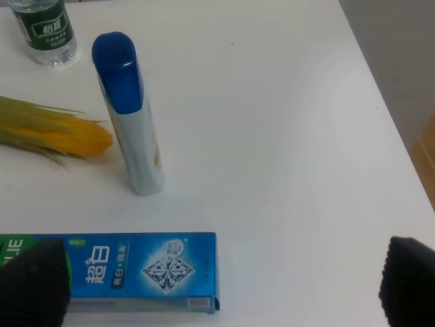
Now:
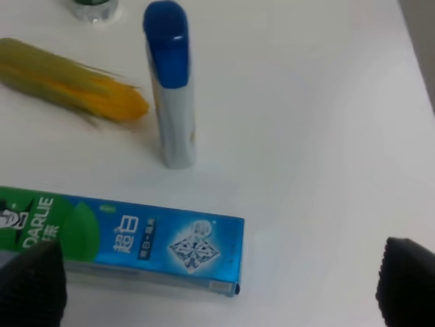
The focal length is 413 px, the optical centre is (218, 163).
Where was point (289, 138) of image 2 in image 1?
[253, 153]
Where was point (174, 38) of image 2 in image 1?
[123, 65]
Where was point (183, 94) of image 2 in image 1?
[140, 118]
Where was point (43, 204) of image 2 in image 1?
[13, 246]
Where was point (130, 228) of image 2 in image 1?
[102, 258]
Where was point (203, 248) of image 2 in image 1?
[177, 267]
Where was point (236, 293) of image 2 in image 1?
[217, 308]
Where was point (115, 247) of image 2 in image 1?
[88, 279]
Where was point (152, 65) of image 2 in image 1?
[105, 94]
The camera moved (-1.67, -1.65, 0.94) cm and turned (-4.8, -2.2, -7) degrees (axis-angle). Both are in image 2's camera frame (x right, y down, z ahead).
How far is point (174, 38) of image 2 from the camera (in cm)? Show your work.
Match in image 1: (123, 65)
Lens distortion: small
With the camera's turn undone = (123, 65) rotated by (4.8, 2.2, 7) degrees = (152, 18)
Shift in x = 152 − 174 = -22 px
Pixels from centre = 152 − 218 = -66 px
Depth = (focal length × move right − pixels from centre × move ahead) / shift = (413 × (-1.67) − (-66) × 0.94) / (-22) = (-689.71 − (-62.04)) / (-22) = -627.67 / (-22) = 28.5 cm
